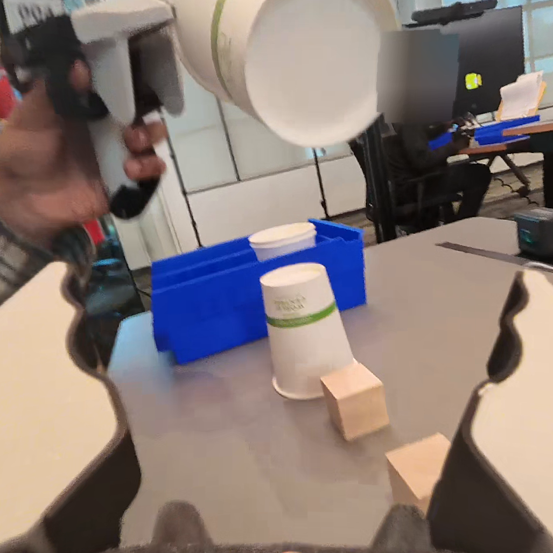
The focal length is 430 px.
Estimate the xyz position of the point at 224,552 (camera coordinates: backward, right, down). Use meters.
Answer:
(-0.051, -0.006, 0.033)

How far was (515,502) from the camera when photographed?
60 millimetres

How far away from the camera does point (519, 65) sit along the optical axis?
14.827 feet

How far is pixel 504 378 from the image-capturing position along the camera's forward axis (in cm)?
8.1

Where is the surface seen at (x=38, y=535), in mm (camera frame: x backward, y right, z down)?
(-58, -31, 34)

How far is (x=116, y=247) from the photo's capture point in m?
3.293

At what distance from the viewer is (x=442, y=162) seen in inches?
102.91

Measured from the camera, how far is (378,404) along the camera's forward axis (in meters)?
0.335

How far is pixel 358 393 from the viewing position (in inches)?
12.90

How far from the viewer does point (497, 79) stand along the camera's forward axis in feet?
14.775

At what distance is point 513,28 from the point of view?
438.9 cm

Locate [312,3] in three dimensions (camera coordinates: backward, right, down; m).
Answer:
(-0.162, 0.014, -0.101)
